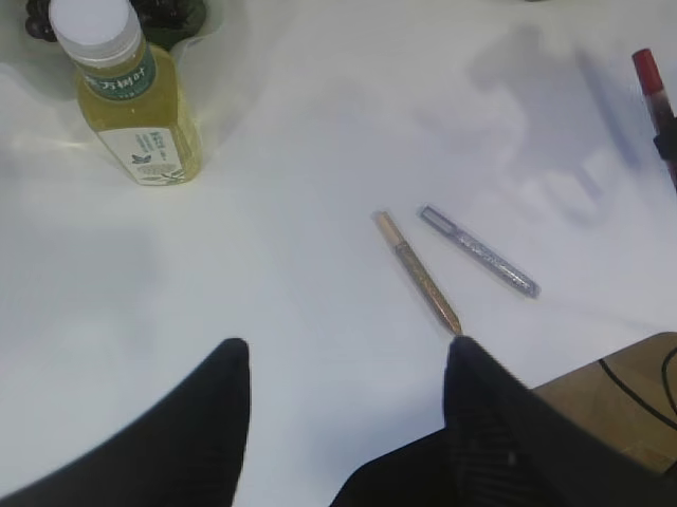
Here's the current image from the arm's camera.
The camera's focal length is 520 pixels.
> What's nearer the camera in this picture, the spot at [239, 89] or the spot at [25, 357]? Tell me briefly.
The spot at [25, 357] is the nearer one.
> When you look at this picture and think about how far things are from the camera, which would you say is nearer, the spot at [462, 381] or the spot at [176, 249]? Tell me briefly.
The spot at [462, 381], by the look of it.
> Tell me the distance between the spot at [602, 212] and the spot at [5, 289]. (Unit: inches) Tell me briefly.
approx 20.8in
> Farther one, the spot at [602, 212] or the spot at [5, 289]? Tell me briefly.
I think the spot at [602, 212].
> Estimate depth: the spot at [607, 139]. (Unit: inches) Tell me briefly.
20.5in, roughly.
